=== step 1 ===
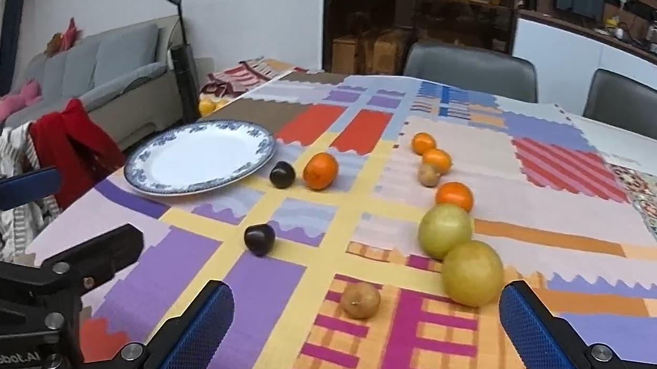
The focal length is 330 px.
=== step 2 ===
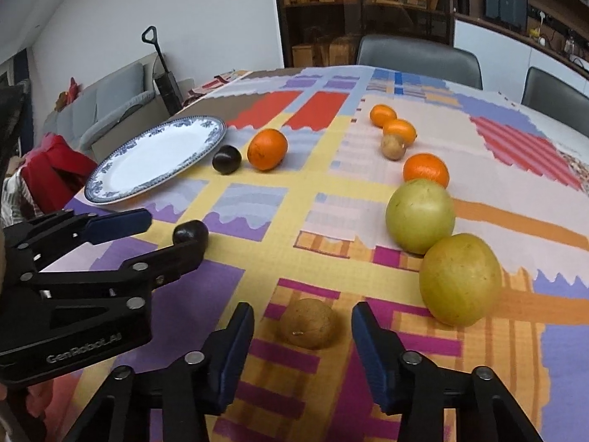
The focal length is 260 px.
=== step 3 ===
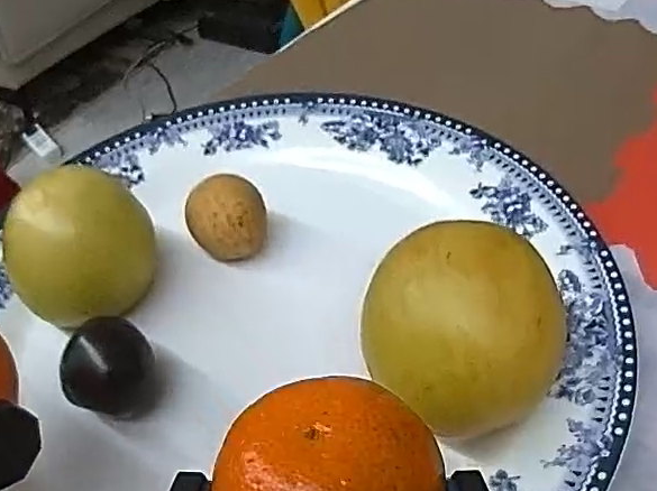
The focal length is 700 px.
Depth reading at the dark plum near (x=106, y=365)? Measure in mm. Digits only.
173
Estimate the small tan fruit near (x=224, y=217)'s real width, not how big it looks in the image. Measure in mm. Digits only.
26
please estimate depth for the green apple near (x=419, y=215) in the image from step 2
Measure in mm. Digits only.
144
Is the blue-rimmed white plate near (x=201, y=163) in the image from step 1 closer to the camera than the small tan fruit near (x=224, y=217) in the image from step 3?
no
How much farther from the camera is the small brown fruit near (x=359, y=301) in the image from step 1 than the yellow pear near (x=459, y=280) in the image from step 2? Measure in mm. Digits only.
108
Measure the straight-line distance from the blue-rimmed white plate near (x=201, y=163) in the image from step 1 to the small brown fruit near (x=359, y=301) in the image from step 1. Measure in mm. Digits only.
299
